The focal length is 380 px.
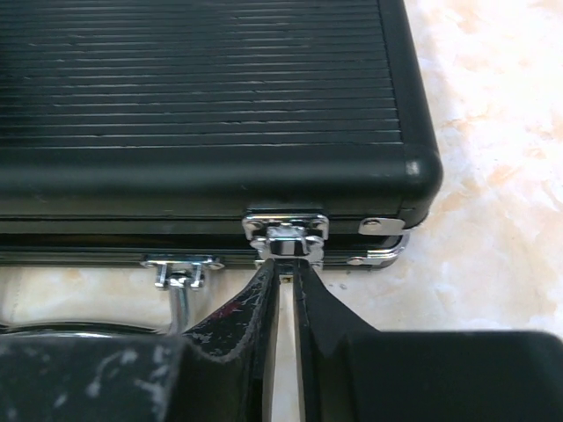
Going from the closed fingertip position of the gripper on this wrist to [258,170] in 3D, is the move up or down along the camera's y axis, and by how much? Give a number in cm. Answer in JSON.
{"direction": "up", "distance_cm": 3.4}

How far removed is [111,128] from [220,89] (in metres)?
0.040

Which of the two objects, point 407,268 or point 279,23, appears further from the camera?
point 407,268

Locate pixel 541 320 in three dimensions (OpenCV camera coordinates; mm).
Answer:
(122, 52, 172)

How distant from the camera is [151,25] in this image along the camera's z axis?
15.7 centimetres

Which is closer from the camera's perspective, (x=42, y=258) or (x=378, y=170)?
(x=378, y=170)

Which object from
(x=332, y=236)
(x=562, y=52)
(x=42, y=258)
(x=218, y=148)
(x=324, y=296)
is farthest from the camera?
(x=562, y=52)

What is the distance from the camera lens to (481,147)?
0.214m

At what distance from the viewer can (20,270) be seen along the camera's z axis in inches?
7.89

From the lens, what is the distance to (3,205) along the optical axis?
0.432 feet

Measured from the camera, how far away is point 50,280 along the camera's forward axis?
7.76 inches

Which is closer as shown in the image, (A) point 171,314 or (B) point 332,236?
(B) point 332,236

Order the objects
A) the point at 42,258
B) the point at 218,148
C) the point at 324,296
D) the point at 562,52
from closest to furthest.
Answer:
the point at 324,296
the point at 218,148
the point at 42,258
the point at 562,52

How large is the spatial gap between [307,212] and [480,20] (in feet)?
0.743

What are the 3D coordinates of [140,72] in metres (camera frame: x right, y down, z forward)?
(-0.053, -0.052, 0.145)

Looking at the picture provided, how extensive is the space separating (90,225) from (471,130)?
0.204 metres

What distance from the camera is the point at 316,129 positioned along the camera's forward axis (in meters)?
0.126

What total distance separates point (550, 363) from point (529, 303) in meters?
0.175

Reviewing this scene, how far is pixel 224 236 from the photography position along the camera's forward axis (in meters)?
0.151

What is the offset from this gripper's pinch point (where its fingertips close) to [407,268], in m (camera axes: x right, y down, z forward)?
(0.061, 0.007, 0.038)

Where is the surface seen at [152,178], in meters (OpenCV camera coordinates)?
(-0.041, -0.010, 0.124)

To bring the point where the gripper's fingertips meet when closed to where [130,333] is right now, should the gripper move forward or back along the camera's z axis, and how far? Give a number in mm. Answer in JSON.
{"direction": "forward", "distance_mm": 32}

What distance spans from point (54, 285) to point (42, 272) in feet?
0.033

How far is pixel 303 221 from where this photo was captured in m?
0.126

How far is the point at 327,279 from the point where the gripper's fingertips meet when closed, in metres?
0.045

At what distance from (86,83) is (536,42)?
27.1cm

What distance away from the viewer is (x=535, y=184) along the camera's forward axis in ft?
0.662
